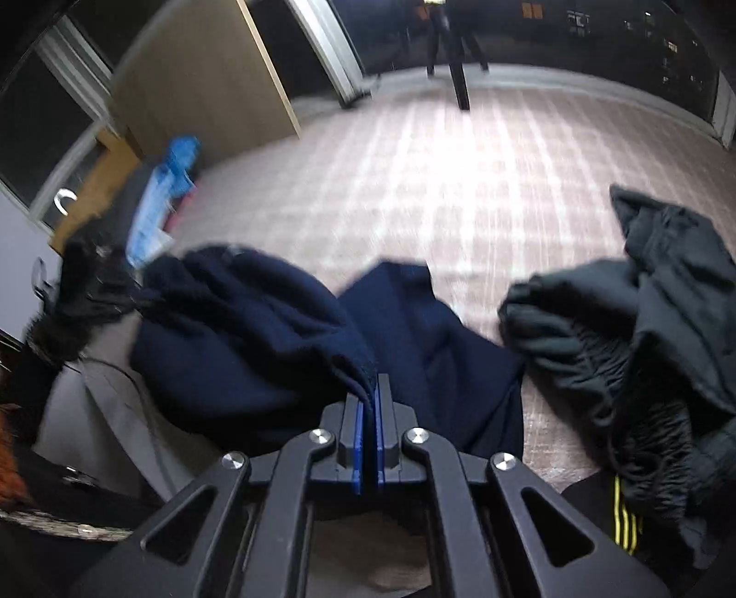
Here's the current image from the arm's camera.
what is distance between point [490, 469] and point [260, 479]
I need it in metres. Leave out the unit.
0.060

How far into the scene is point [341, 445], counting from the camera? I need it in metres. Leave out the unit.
0.073

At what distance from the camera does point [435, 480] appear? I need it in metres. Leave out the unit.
0.057

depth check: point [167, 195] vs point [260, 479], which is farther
point [167, 195]

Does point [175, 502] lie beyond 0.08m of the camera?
No

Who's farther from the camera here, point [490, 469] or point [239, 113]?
point [239, 113]

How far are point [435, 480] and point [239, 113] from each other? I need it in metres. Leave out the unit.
0.631

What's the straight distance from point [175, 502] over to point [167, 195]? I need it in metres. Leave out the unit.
0.656

